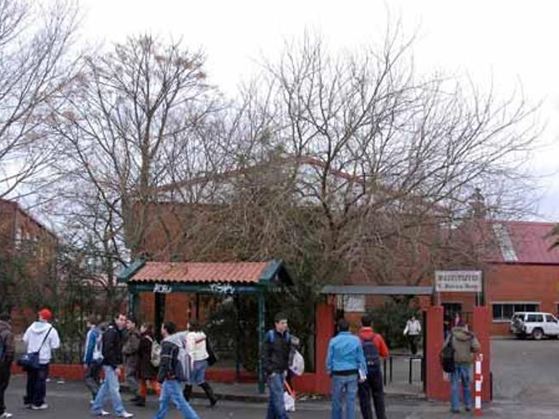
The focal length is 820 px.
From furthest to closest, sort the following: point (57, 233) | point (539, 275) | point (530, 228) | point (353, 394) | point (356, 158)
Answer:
1. point (539, 275)
2. point (530, 228)
3. point (57, 233)
4. point (356, 158)
5. point (353, 394)

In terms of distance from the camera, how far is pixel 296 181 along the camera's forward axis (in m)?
17.1

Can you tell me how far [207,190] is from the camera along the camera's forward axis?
1995 cm

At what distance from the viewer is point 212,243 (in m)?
18.2

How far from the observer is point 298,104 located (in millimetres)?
17562

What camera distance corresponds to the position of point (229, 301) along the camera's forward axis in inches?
767

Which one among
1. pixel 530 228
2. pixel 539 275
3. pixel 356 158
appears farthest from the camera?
pixel 539 275

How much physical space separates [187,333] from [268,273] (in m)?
2.23

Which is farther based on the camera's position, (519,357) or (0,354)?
(519,357)

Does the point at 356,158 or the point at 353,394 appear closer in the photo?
the point at 353,394

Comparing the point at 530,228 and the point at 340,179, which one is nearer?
the point at 340,179

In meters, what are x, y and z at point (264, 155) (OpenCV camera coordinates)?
(-0.33, -1.19, 17.98)

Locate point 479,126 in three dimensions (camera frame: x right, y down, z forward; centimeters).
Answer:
(419, -174, 1706)

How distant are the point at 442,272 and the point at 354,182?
273cm

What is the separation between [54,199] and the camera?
82.2 ft

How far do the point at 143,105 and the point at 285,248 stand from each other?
15525 millimetres

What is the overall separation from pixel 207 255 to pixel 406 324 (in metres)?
13.0

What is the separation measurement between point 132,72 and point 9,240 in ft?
34.5

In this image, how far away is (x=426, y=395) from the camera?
1598cm

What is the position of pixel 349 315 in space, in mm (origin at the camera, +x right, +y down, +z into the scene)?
(2615, 3961, 30531)

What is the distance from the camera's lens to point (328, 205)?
16937 millimetres

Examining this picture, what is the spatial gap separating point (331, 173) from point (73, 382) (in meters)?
7.83

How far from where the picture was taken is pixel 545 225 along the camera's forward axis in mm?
43875
